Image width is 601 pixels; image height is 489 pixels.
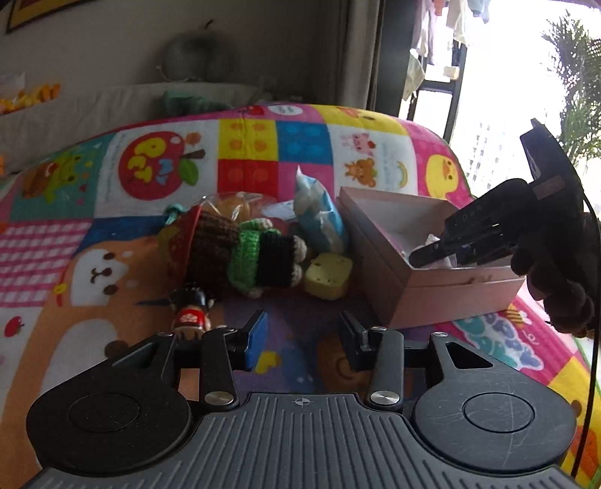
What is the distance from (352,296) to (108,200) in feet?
1.223

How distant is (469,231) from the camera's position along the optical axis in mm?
204

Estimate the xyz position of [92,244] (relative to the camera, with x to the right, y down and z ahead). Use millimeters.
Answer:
(-270, -5, 287)

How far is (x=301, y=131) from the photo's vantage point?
0.471 meters

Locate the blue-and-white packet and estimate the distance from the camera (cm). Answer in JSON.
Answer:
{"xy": [319, 214], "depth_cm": 27.3}

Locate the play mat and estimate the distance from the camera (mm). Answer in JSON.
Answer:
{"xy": [112, 240], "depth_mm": 298}

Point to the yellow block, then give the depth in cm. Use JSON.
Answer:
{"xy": [328, 276], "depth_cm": 26.4}

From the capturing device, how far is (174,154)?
0.394 metres

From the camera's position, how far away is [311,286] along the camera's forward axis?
0.259 metres

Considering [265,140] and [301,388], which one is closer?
[301,388]

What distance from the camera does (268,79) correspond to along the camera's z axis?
1.106 m

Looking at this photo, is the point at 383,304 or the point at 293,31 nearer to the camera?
the point at 383,304

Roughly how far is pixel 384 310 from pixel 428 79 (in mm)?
3291

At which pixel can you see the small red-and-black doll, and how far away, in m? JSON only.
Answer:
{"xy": [190, 312], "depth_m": 0.196}

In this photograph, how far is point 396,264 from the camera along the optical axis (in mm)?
234

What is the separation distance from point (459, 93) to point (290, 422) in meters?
3.014

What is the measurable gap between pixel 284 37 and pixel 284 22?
79 millimetres

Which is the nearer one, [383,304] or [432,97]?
[383,304]

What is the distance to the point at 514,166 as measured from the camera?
5.896ft

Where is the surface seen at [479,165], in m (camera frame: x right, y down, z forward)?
(1.646, -0.776, 2.163)

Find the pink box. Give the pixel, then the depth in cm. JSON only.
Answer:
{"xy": [431, 278], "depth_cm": 21.8}

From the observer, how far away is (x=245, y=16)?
914 mm
